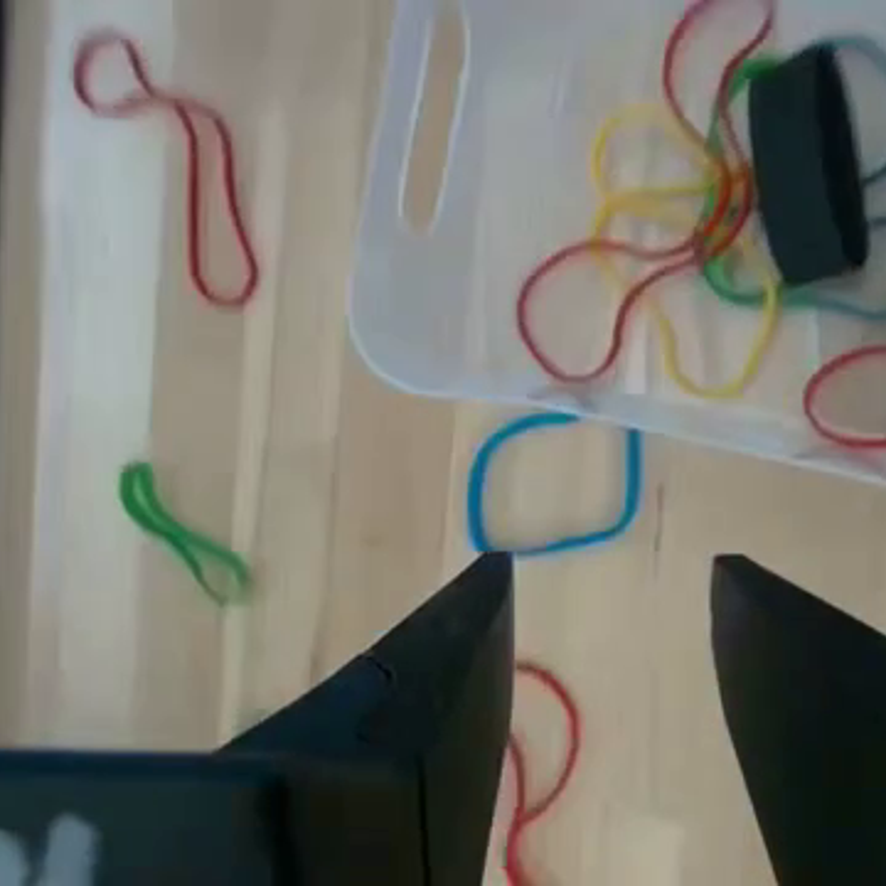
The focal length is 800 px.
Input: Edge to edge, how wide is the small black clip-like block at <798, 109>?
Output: 25 millimeters
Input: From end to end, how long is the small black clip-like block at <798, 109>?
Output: 56 millimeters
